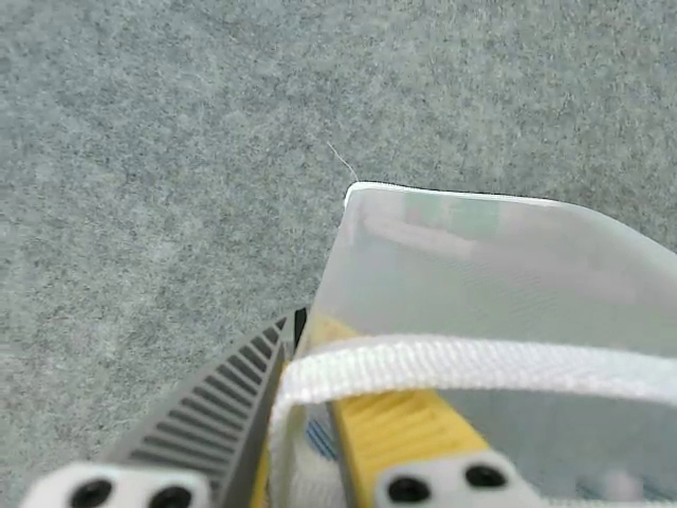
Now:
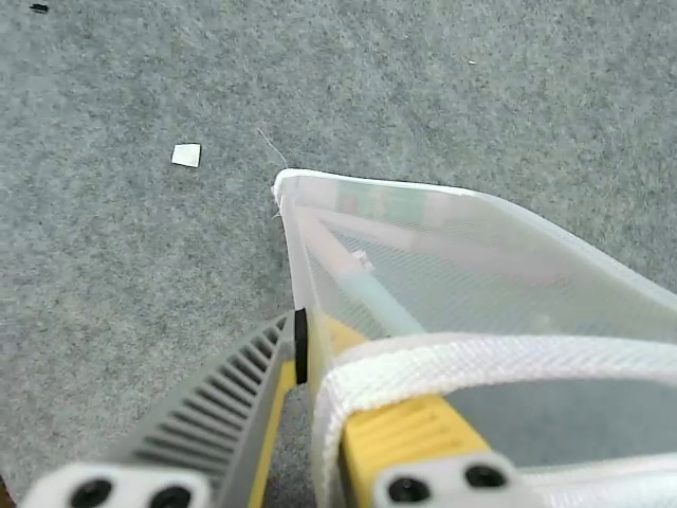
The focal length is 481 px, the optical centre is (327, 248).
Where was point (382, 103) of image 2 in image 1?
[164, 17]
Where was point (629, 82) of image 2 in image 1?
out of view
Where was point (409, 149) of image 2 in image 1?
[217, 56]
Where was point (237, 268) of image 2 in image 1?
[90, 255]
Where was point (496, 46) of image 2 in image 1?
out of view
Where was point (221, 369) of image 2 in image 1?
on the gripper
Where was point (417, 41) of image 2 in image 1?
out of view
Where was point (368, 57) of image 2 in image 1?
out of view
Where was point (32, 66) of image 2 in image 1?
out of view
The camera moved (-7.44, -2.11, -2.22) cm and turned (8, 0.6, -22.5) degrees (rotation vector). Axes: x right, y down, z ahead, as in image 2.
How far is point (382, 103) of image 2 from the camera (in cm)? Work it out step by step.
Match in image 1: (164, 17)
Lens distortion: small
With the camera's turn undone = (164, 17) rotated by (-8, -0.6, 22.5) degrees = (251, 51)
Disparity in x = 251 - 382 = -131 px
Pixels from centre = 251 - 327 = -76 px
Depth = (focal length × move right - pixels from centre × move ahead) / disparity = (481 × (-7.44) - (-76) × (-2.22)) / (-131) = (-3578.64 - 168.72) / (-131) = -3747.36 / (-131) = 28.6 cm
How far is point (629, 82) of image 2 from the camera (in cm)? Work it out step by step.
Match in image 1: out of view, so can't triangulate
Depth by eye ≈ 31.7 cm
